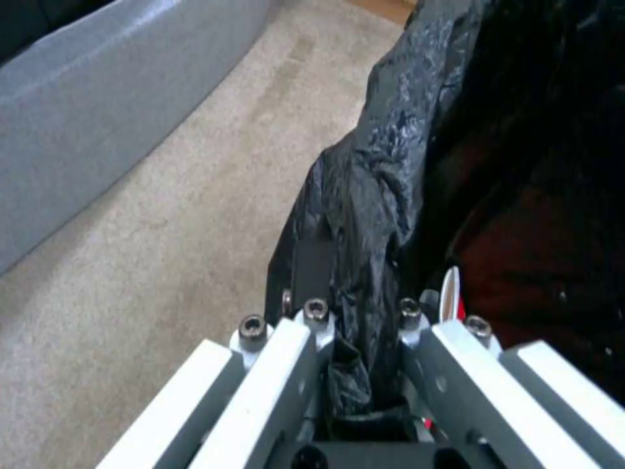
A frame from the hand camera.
Question: Could you tell me how far apart the spot at pixel (178, 341) and the spot at pixel (57, 21) really are? (in centimeters)
Answer: 33.1

Question: What depth does the camera see the spot at pixel (173, 74) at? (in centimeters)
Answer: 53.4

Question: How far does the spot at pixel (56, 426) lie from the point of view of this shot? (in centimeters)
Answer: 36.6

